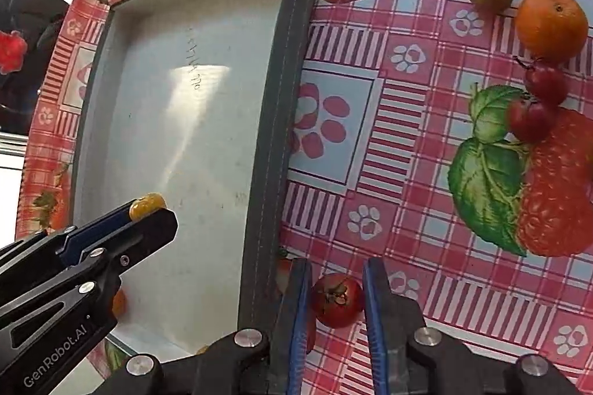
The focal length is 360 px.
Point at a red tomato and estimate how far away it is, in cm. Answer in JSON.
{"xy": [335, 295], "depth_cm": 12.6}
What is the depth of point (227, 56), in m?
0.23
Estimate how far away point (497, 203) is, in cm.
16.5
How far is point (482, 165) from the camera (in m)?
0.17
